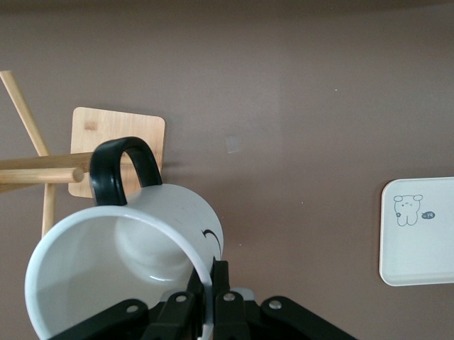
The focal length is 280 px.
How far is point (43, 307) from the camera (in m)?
0.138
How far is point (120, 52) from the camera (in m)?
0.480
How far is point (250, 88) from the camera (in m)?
0.499
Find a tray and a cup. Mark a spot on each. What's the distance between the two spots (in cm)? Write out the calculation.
Tray: pixel (416, 240), depth ≈ 54.8 cm
Cup: pixel (120, 249), depth ≈ 20.0 cm
Offset in the image plane ≈ 46.3 cm
Depth offset = 54.8 − 20.0 = 34.8 cm
Straight-line distance = √(offset in the image plane² + depth offset²) = √(46.3² + 34.8²) = 57.9 cm
